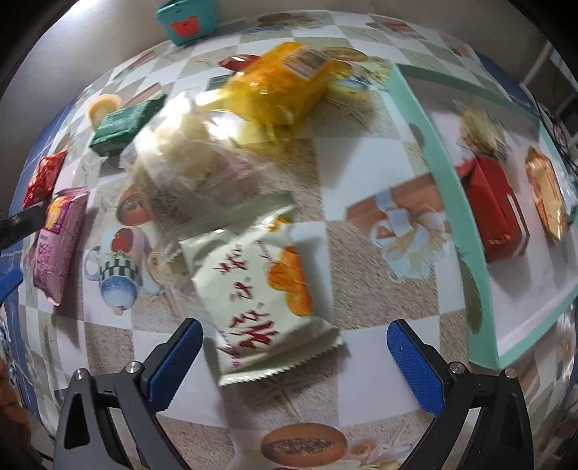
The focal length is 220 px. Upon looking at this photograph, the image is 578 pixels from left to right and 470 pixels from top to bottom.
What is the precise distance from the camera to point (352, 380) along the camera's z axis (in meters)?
0.092

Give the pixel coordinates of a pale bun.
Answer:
[192, 169]

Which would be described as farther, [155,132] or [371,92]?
[371,92]

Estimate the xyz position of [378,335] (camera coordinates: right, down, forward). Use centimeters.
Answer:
(4.1, 3.9, 9.6)

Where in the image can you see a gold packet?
(547, 195)

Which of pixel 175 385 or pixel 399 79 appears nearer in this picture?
pixel 175 385

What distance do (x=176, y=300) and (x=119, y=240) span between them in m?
0.062

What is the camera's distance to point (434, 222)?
0.345ft

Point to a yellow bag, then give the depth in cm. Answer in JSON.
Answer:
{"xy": [285, 86], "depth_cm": 9.0}

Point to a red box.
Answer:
(495, 213)

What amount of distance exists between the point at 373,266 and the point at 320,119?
0.095 meters

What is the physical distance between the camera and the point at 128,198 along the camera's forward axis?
0.387ft

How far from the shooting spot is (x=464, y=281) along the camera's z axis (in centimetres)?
9.8

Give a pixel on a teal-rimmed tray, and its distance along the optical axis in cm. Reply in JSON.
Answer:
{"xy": [452, 202], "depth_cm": 10.5}

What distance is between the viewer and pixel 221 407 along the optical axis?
0.091 m

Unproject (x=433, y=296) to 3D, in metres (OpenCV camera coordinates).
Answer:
(0.073, 0.022, 0.098)

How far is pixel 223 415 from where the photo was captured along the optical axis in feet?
0.296

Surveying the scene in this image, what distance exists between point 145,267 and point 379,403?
0.483 feet

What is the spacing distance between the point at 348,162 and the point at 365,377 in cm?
11.3

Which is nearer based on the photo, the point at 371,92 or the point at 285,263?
the point at 285,263

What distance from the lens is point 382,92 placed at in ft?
0.416

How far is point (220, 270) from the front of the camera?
91mm
